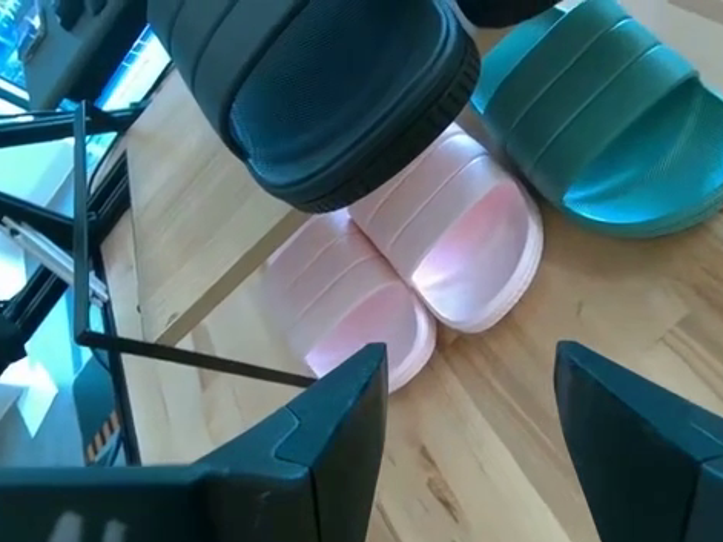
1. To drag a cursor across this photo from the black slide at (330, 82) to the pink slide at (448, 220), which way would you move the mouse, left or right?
right
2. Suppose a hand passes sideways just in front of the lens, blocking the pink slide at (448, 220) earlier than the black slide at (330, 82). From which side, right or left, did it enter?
right
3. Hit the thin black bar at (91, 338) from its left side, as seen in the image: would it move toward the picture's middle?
yes
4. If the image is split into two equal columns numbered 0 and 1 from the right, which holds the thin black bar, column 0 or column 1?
column 1
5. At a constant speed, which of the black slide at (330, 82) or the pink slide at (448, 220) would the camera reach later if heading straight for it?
the pink slide
